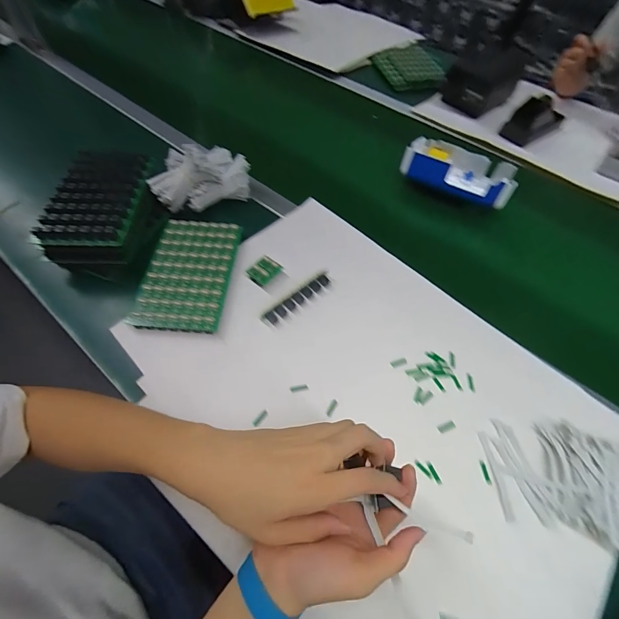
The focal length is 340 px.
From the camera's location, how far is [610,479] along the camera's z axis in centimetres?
35.2

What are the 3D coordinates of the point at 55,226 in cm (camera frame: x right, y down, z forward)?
(-32.6, -10.7, 44.2)

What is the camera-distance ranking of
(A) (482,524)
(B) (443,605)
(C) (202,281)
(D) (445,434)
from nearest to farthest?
(B) (443,605)
(A) (482,524)
(D) (445,434)
(C) (202,281)

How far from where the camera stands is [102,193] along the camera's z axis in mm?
479

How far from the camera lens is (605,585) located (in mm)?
323

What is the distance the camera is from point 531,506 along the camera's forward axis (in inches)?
14.11

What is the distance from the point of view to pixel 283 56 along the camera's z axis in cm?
92.6

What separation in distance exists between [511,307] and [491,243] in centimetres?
11.6

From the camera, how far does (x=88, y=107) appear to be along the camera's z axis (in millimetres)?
809

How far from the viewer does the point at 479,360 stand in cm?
44.4

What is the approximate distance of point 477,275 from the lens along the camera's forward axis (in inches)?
23.65

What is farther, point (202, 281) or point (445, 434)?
point (202, 281)

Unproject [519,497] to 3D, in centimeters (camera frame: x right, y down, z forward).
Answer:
(22.2, 19.9, 36.3)

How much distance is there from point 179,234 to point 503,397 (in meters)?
0.501

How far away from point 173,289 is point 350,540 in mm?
364

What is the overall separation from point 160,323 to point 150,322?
0.050ft

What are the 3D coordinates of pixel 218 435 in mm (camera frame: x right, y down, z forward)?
(-75, 104, 285)

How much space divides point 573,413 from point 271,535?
1.201 feet

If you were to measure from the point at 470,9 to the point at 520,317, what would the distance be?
1.809 metres

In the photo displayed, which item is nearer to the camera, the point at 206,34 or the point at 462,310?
the point at 462,310

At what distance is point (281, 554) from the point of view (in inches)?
10.47

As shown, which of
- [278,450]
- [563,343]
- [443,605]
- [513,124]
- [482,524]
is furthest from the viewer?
[513,124]

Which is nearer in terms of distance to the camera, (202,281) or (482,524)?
(482,524)
